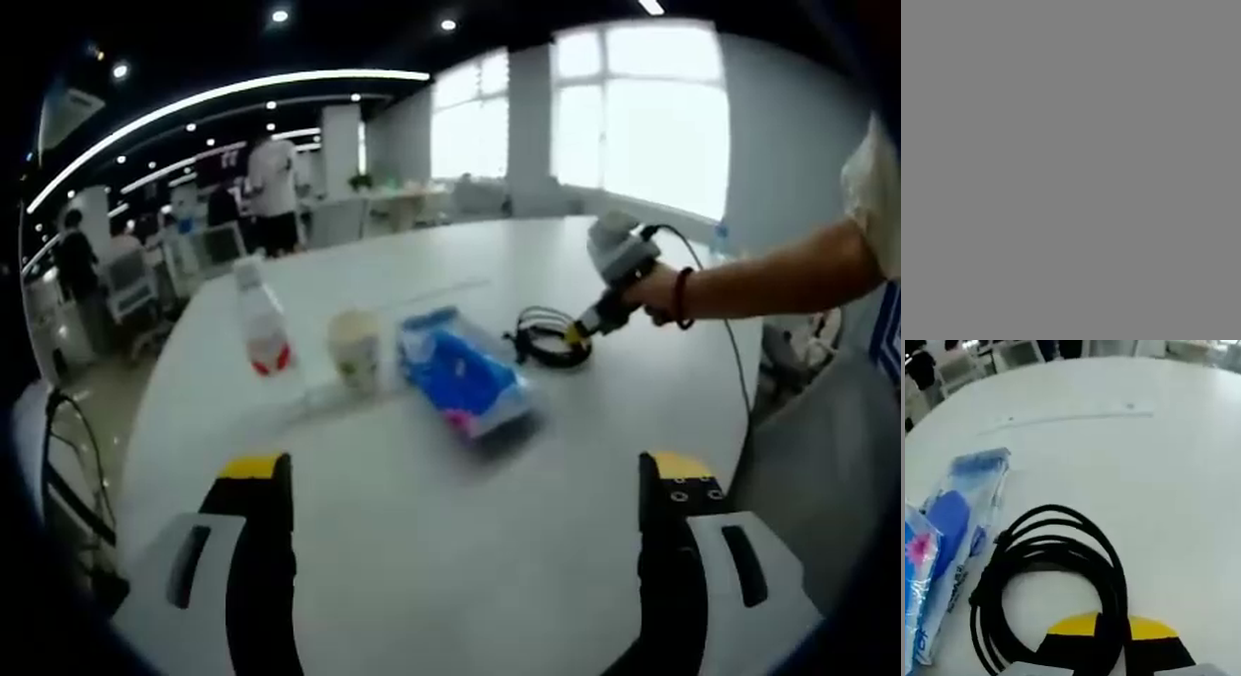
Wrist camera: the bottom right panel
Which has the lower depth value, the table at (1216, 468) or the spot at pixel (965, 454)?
the table at (1216, 468)

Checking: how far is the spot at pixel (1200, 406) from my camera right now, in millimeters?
Its depth is about 285 millimeters.

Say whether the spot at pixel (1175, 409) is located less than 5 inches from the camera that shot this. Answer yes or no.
No.

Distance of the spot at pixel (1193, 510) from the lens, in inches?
Looks like 6.0 inches.

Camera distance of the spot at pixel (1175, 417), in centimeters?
That's 25.9 centimeters.

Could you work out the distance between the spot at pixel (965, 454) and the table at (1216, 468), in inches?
Close to 13.0 inches.

